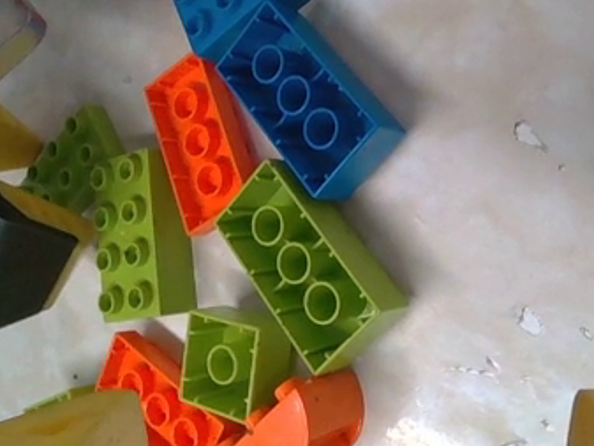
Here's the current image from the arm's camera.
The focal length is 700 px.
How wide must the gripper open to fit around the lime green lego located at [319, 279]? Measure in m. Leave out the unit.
0.036
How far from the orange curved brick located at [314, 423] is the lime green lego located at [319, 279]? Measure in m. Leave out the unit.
0.043
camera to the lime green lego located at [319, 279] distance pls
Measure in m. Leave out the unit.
0.218
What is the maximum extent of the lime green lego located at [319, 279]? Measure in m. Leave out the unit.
0.065
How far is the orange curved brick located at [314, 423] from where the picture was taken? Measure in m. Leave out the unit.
0.203
